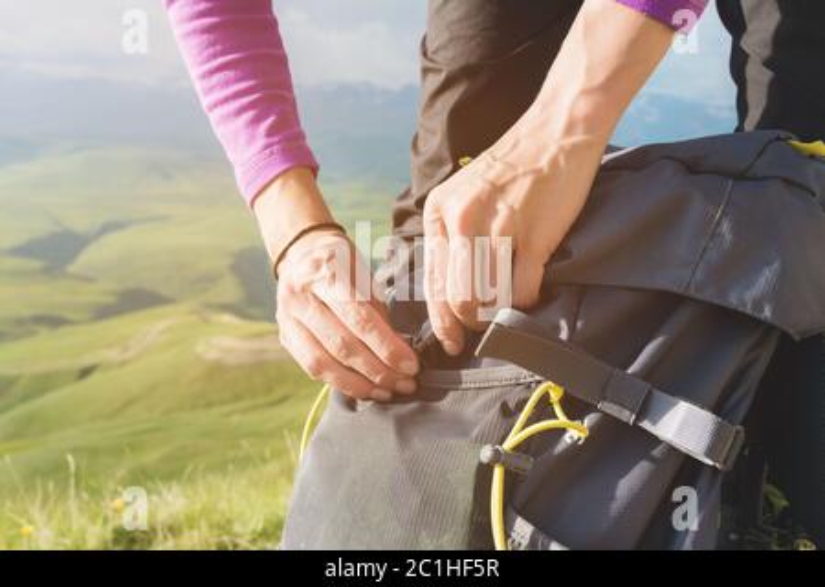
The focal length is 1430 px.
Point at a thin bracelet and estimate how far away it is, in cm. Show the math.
Position in the image: (299, 237)
Opposite edges: (272, 265), (336, 222)
Span in pixels = √((336 - 272)² + (265 - 222)²) = 77 px
True span ≈ 6.0 cm
Distance = focal length × true span / span in pixels = 1430 × 6.0 / 77 = 111.4 cm
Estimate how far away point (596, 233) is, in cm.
100.9
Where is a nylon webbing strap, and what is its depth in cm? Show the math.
Position in the image: (613, 389)
Opposite edges: (490, 327), (737, 452)
Span in pixels = √((737 - 490)² + (452 - 327)²) = 277 px
True span ≈ 19.1 cm
Distance = focal length × true span / span in pixels = 1430 × 19.1 / 277 = 98.6 cm
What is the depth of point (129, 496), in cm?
150.3
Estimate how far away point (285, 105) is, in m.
1.172
